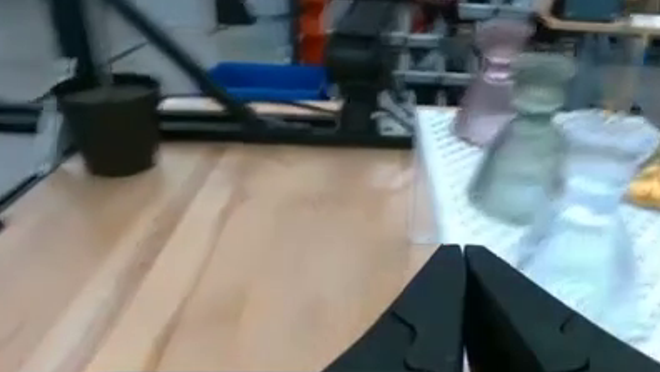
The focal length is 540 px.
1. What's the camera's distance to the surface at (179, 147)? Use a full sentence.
Relative to the camera, the surface at (179, 147) sits at a depth of 75.2 centimetres.
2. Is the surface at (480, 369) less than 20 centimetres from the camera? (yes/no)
Yes.
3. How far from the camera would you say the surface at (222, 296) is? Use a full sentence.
The surface at (222, 296) has a depth from the camera of 47.5 centimetres.
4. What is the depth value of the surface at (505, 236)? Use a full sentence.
From the lens, the surface at (505, 236) is about 29.8 centimetres away.
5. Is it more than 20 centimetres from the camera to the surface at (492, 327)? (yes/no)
No.
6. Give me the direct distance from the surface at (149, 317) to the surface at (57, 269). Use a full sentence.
Measured point to point, the surface at (149, 317) and the surface at (57, 269) are 11.8 centimetres apart.
